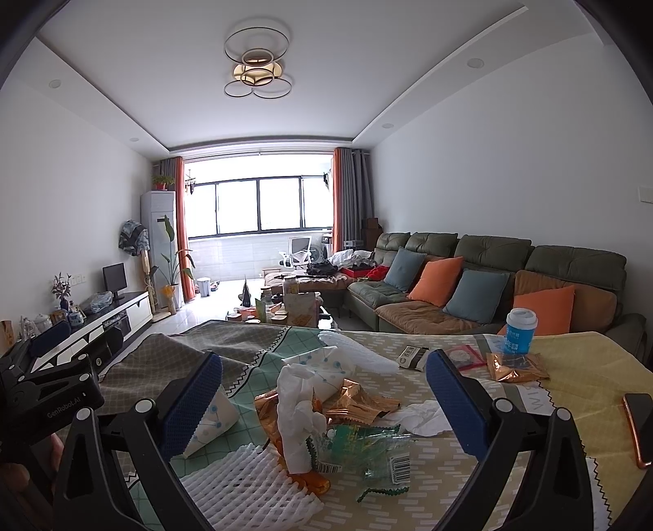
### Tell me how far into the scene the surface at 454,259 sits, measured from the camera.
It's 65.4 in away.

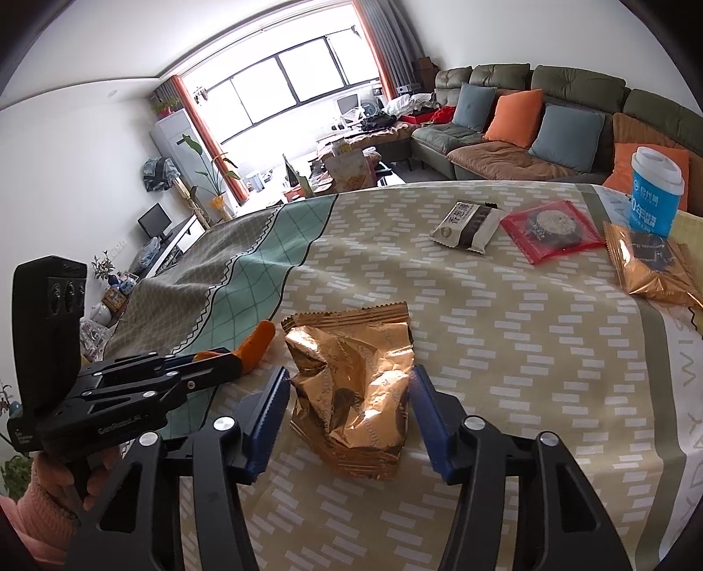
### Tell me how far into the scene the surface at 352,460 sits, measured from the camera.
It's 4.0 in away.

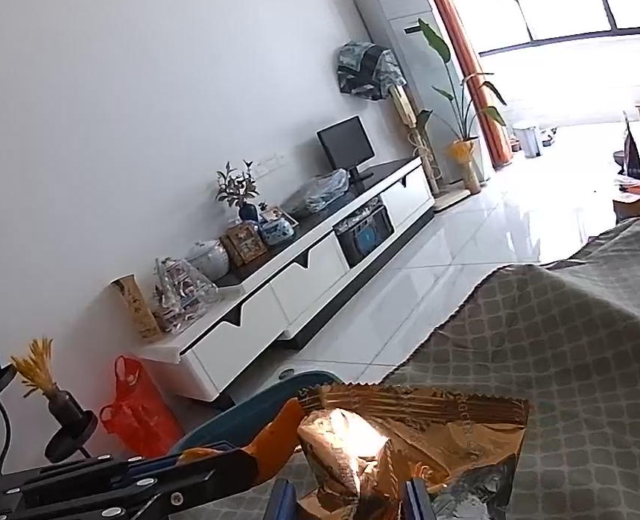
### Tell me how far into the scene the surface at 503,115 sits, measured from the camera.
It's 136.2 in away.

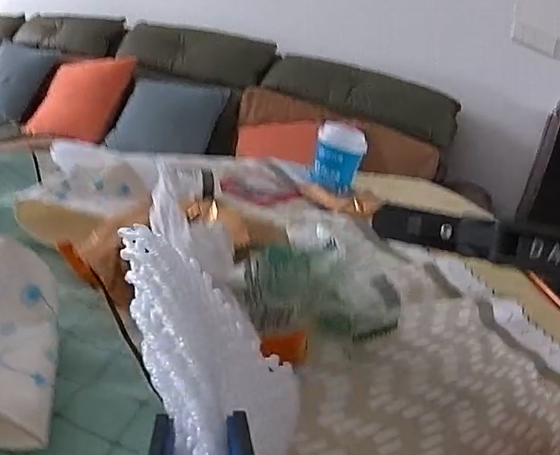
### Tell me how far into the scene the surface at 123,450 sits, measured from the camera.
It's 6.2 in away.

